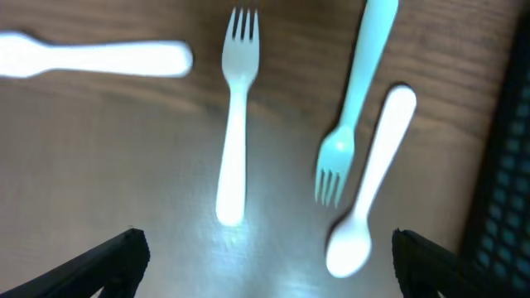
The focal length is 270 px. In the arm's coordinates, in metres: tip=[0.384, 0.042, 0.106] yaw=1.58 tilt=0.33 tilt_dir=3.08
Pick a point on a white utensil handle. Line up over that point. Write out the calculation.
White utensil handle: pixel (230, 187)
Where the gripper would land: (262, 173)
Gap right in the image ≈ -0.024 m
Gap up in the image ≈ -0.011 m
Image right, in the arm's axes = (cos(yaw), sin(yaw)) = (cos(1.58), sin(1.58)) = (-0.009, 1.000)
Image up, in the arm's axes = (-sin(yaw), cos(yaw)) = (-1.000, -0.009)
Move = gap right × image right + gap up × image up = -0.024 × (-0.009, 1.000) + (-0.011) × (-1.000, -0.009) = (0.011, -0.024) m
Goal = tip + move = (0.384, 0.042) + (0.011, -0.024) = (0.395, 0.018) m
Length of the move = √(0.011² + (-0.024)²) = 0.026 m
Lined up to begin with (within 0.02 m)? 0.026 ≥ 0.02, so no
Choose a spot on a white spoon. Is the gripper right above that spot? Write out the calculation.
White spoon: pixel (350, 241)
Where the gripper would land: (262, 173)
Gap right in the image ≈ 0.071 m
Gap up in the image ≈ -0.055 m
Image right, in the arm's axes = (cos(yaw), sin(yaw)) = (cos(1.58), sin(1.58)) = (-0.009, 1.000)
Image up, in the arm's axes = (-sin(yaw), cos(yaw)) = (-1.000, -0.009)
Move = gap right × image right + gap up × image up = 0.071 × (-0.009, 1.000) + (-0.055) × (-1.000, -0.009) = (0.054, 0.071) m
Goal = tip + move = (0.384, 0.042) + (0.054, 0.071) = (0.438, 0.113) m
Length of the move = √(0.054² + 0.071²) = 0.089 m
Lined up (within 0.02 m)? 0.089 ≥ 0.02, so no
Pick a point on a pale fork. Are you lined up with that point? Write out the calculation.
Pale fork: pixel (337, 147)
Where the gripper would land: (262, 173)
Gap right in the image ≈ 0.057 m
Gap up in the image ≈ 0.021 m
Image right, in the arm's axes = (cos(yaw), sin(yaw)) = (cos(1.58), sin(1.58)) = (-0.009, 1.000)
Image up, in the arm's axes = (-sin(yaw), cos(yaw)) = (-1.000, -0.009)
Move = gap right × image right + gap up × image up = 0.057 × (-0.009, 1.000) + 0.021 × (-1.000, -0.009) = (-0.022, 0.057) m
Goal = tip + move = (0.384, 0.042) + (-0.022, 0.057) = (0.362, 0.099) m
Length of the move = √((-0.022)² + 0.057²) = 0.061 m
Lined up (within 0.02 m)? 0.061 ≥ 0.02, so no
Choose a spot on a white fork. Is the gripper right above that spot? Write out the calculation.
White fork: pixel (242, 48)
Where the gripper would land: (262, 173)
Gap right in the image ≈ -0.014 m
Gap up in the image ≈ 0.092 m
Image right, in the arm's axes = (cos(yaw), sin(yaw)) = (cos(1.58), sin(1.58)) = (-0.009, 1.000)
Image up, in the arm's axes = (-sin(yaw), cos(yaw)) = (-1.000, -0.009)
Move = gap right × image right + gap up × image up = -0.014 × (-0.009, 1.000) + 0.092 × (-1.000, -0.009) = (-0.092, -0.015) m
Goal = tip + move = (0.384, 0.042) + (-0.092, -0.015) = (0.292, 0.027) m
Length of the move = √((-0.092)² + (-0.015)²) = 0.093 m
Lined up (within 0.02 m)? 0.093 ≥ 0.02, so no
